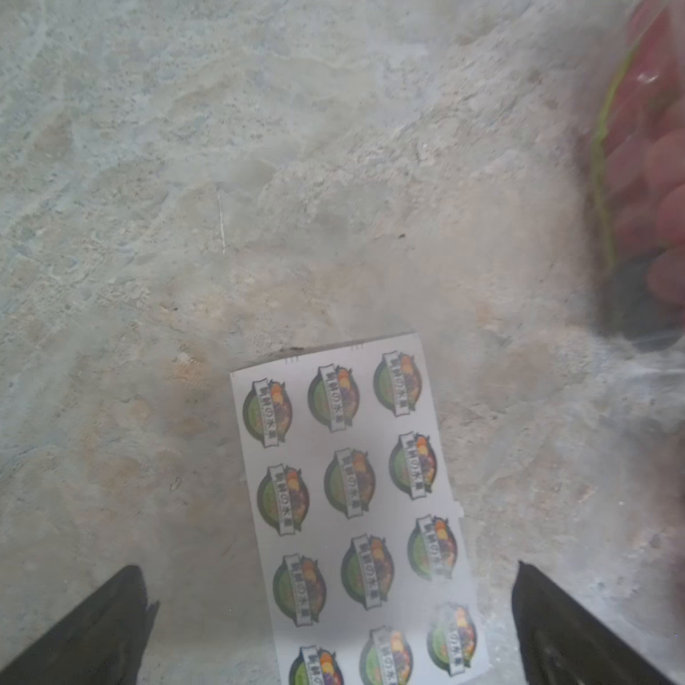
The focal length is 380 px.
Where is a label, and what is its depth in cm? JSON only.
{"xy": [345, 455], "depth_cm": 14.1}
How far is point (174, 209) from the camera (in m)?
0.147
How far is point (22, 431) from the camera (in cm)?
13.4
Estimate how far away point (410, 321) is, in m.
0.149
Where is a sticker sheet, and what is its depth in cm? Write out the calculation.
Pixel: (357, 512)
Edges: (257, 539), (458, 504)
Apparent span = sqrt((458 - 257)^2 + (539 - 504)^2) = 204 px
Physical span: about 7.4 cm
Distance = focal length * physical span / apparent span = 380 * 7.4 / 204 = 13.8 cm
